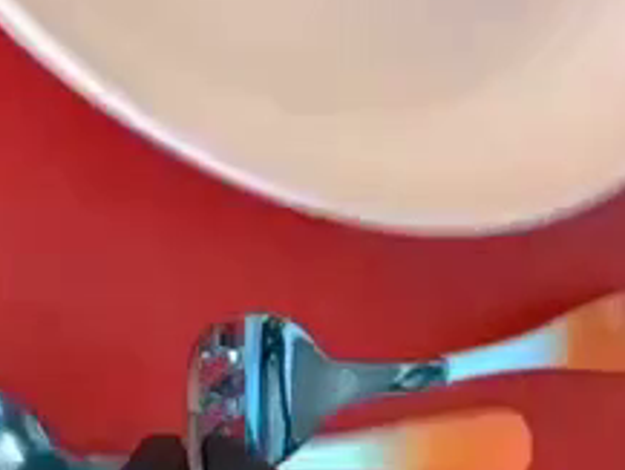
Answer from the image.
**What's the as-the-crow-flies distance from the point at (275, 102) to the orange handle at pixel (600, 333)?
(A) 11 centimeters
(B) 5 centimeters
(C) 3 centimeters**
(A) 11 centimeters

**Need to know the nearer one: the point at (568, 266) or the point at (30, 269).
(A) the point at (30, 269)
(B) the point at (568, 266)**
(A) the point at (30, 269)

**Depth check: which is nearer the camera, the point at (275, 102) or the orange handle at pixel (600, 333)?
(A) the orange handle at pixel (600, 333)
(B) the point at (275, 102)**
(B) the point at (275, 102)

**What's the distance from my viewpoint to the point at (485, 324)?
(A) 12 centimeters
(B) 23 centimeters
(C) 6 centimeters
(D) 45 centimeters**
(B) 23 centimeters

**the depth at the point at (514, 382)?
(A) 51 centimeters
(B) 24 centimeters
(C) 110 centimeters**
(B) 24 centimeters

